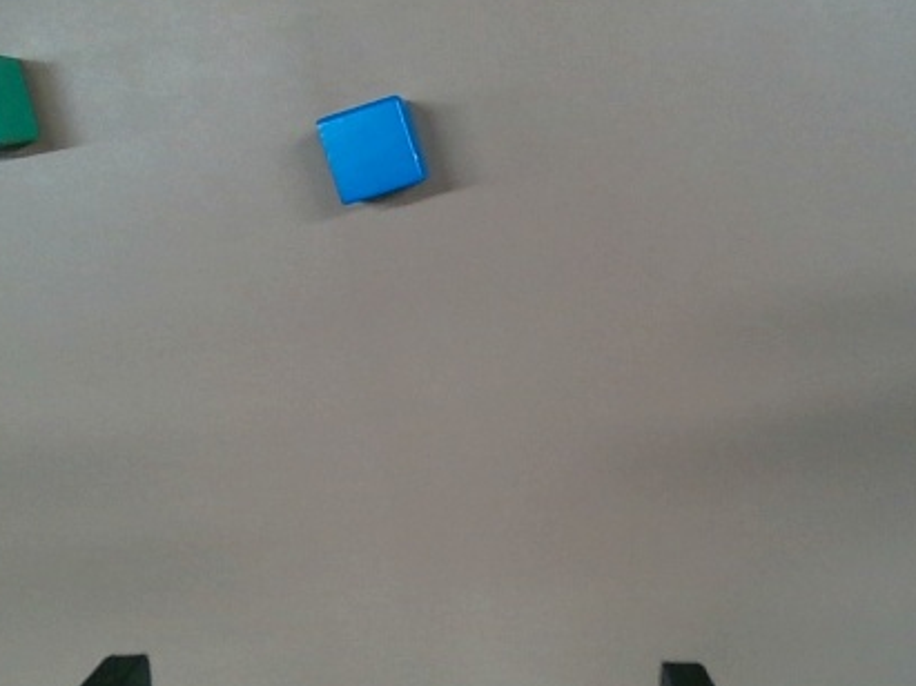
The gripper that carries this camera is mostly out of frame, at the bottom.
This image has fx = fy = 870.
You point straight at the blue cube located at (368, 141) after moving 0.042 meters left and 0.147 meters up.
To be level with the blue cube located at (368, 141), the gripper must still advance 0.330 meters.
